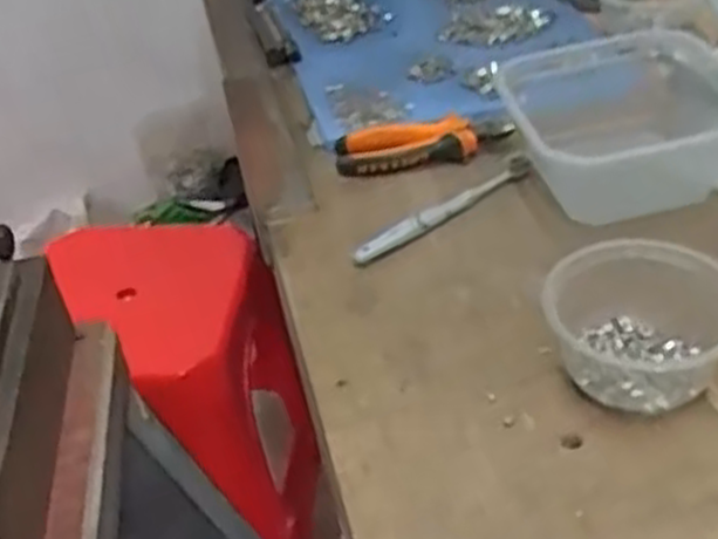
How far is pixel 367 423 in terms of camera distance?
57.1cm

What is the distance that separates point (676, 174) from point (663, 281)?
4.77 inches

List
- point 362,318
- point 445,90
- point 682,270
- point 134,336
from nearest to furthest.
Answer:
1. point 682,270
2. point 362,318
3. point 445,90
4. point 134,336

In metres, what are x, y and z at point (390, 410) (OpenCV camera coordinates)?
(0.019, 0.086, 0.573)

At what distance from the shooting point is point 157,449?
0.78 m

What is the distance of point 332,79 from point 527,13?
0.699 ft

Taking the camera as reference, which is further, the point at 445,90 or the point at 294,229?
the point at 445,90

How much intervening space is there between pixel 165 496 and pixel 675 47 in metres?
0.58

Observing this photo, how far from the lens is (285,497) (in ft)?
3.89

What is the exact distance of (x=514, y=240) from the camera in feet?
2.31

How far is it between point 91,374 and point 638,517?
385mm

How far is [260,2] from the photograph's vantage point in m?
1.01

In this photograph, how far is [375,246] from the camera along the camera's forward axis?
0.69 m

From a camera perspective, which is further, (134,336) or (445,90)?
(134,336)

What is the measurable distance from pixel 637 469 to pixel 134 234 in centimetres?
81.0

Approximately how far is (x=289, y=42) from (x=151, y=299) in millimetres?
354

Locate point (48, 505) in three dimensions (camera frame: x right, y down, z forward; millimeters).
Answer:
(-195, 148, 594)

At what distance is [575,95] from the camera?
782 mm

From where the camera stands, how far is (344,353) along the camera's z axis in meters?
0.62

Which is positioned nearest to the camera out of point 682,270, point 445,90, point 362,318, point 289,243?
point 682,270

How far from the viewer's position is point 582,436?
55.2cm

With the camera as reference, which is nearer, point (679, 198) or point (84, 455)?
point (84, 455)

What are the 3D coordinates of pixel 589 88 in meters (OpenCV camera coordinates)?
(0.192, -0.150, 0.779)
